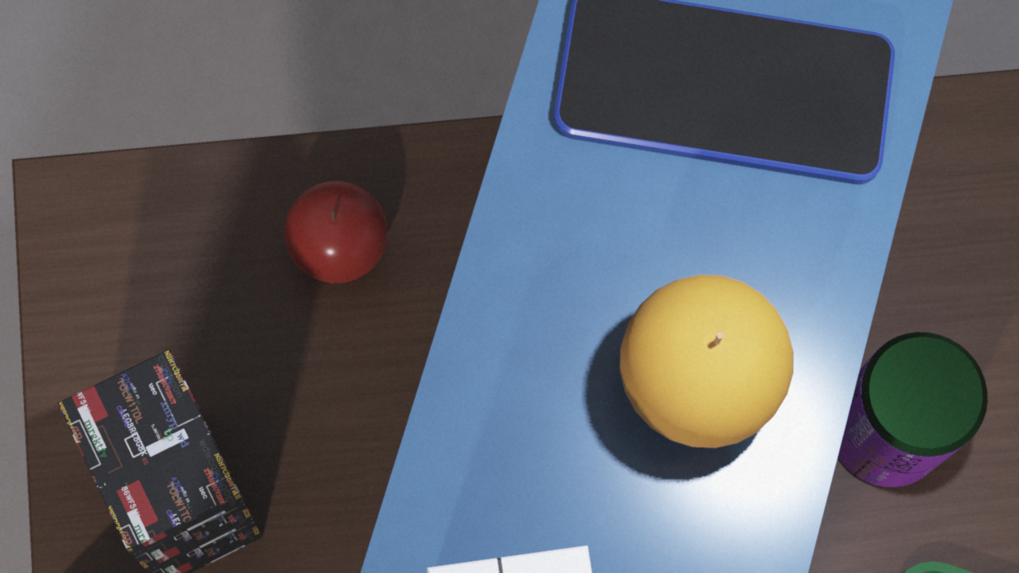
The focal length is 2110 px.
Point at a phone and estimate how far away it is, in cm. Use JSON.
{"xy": [727, 87], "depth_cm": 93.4}
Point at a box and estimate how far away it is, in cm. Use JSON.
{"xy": [159, 468], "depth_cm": 114.3}
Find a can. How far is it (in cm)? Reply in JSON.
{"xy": [912, 409], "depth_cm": 121.6}
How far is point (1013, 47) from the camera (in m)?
2.361
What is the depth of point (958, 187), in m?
1.370
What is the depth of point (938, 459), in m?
1.230
